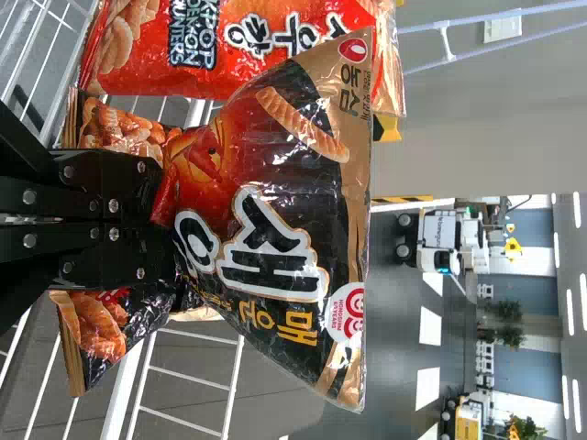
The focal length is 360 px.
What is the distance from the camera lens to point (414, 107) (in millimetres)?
1356

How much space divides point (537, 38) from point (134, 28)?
53.22 inches

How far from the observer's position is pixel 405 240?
3.924m

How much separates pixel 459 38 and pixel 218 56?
1417 mm

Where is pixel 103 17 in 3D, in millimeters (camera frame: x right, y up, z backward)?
(-130, 134, -239)

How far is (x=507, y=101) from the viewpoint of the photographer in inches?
47.40

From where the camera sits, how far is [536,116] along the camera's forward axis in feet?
3.892

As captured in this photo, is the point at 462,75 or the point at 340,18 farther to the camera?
the point at 462,75

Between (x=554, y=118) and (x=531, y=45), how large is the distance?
252 millimetres

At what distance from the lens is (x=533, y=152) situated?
1.370 metres

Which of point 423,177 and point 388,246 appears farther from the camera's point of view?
point 388,246

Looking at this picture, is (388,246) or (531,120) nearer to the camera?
(531,120)

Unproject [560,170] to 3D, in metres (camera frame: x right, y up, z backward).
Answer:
(1.068, 0.191, -1.452)

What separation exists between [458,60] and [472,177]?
56.0 centimetres

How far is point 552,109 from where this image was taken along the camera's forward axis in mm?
1143

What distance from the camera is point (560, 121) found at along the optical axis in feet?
3.874

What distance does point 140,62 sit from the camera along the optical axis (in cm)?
23.0
